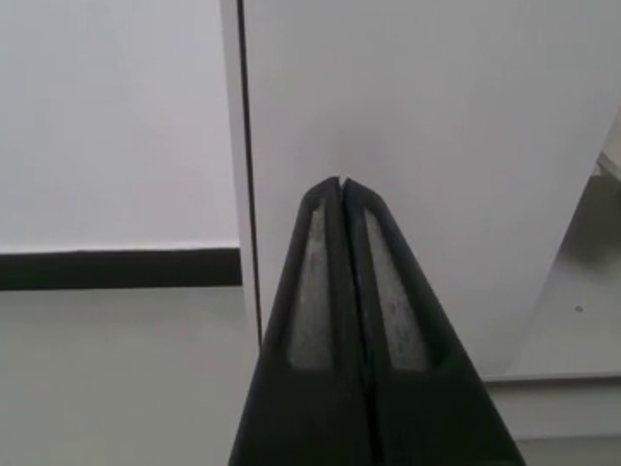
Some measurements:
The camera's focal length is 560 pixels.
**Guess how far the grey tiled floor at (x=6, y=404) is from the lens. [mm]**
The grey tiled floor at (x=6, y=404) sits about 623 mm away.

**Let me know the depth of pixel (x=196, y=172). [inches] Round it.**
Pixel (x=196, y=172) sits about 25 in away.

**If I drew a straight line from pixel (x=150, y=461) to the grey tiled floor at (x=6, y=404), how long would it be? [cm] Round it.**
Around 18 cm.

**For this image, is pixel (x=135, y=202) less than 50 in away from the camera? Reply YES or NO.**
YES

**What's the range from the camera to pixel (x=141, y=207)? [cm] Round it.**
About 67 cm.

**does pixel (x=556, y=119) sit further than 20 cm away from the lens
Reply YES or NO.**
YES

